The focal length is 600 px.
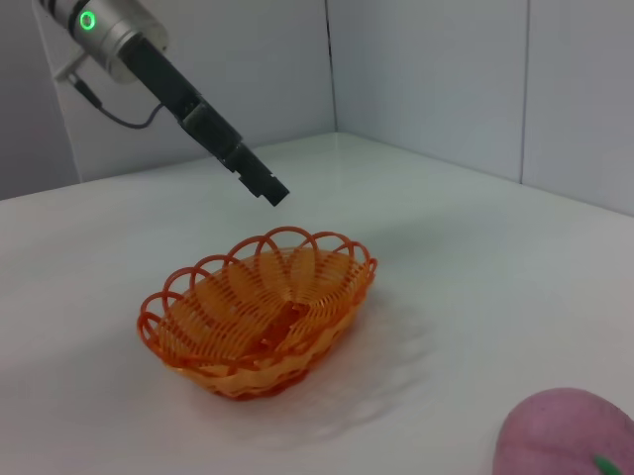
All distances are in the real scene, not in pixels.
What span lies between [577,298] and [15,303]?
1.415 ft

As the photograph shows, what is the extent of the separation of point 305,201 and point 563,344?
35.5cm

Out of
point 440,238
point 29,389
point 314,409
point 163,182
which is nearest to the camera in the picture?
point 314,409

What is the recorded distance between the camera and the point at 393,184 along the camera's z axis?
2.271 feet

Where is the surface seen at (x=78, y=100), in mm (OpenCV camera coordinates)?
(-320, -181, 791)

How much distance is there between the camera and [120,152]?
2.743ft

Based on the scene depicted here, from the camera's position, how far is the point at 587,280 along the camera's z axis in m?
0.44

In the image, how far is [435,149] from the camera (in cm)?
76.7

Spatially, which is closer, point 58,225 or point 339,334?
point 339,334

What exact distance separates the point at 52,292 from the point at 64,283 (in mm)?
17

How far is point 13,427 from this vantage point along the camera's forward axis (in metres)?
0.34

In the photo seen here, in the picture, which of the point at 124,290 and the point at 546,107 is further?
the point at 546,107

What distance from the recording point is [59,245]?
1.977ft

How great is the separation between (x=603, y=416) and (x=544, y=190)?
1.378ft

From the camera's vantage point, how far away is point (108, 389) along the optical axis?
368 mm

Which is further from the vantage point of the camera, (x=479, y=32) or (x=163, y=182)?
(x=163, y=182)

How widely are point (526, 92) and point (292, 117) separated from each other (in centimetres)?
42.0

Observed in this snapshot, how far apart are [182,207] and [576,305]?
1.436 ft

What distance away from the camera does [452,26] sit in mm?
682

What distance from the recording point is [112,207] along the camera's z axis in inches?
27.86

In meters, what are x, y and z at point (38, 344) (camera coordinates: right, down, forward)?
(-0.200, 0.074, 0.424)

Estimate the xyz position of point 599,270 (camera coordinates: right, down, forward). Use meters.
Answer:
(0.207, 0.024, 0.453)

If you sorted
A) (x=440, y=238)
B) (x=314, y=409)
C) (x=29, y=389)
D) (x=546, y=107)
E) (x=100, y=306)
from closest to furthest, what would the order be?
1. (x=314, y=409)
2. (x=29, y=389)
3. (x=100, y=306)
4. (x=440, y=238)
5. (x=546, y=107)
